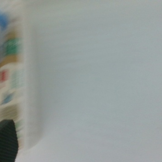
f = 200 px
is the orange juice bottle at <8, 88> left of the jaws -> Yes.
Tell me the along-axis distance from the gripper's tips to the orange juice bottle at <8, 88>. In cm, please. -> 21.7 centimetres.
